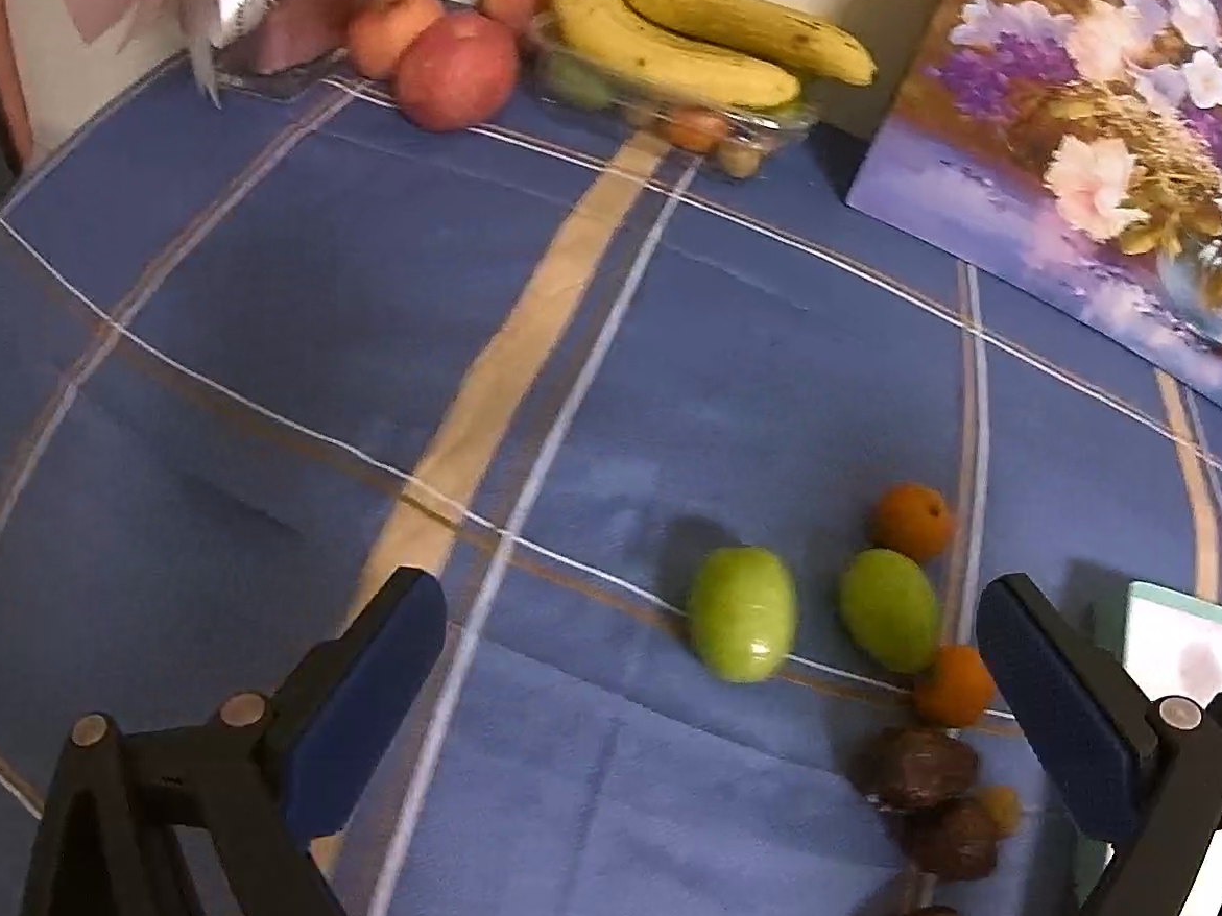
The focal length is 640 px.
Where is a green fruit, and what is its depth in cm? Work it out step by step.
Pixel: (744, 589)
Endpoints: (688, 618), (796, 611)
Apparent size = √((796 - 688)² + (618 - 611)²) = 108 px
Actual size ≈ 3.8 cm
Distance from the camera = focal length × actual size / apparent size = 640 × 3.8 / 108 = 22.5 cm
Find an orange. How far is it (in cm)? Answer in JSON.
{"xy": [912, 519], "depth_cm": 25.8}
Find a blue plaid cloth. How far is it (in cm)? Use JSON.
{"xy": [170, 396], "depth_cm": 21.2}
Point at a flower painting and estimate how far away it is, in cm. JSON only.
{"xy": [1167, 104], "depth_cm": 30.7}
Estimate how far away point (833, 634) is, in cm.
24.3
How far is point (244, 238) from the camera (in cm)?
26.7
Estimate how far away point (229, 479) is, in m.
0.204
